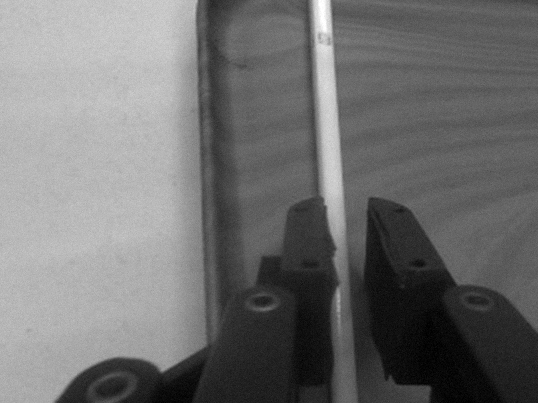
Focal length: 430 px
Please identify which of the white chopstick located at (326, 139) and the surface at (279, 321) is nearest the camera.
The surface at (279, 321).
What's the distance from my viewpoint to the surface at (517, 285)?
4.6 inches.
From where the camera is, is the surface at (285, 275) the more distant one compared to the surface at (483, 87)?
No.
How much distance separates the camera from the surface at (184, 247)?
4.6 inches.
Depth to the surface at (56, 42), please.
5.6 inches.
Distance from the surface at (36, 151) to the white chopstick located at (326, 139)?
3.2 inches.
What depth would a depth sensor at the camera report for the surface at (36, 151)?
4.9 inches.
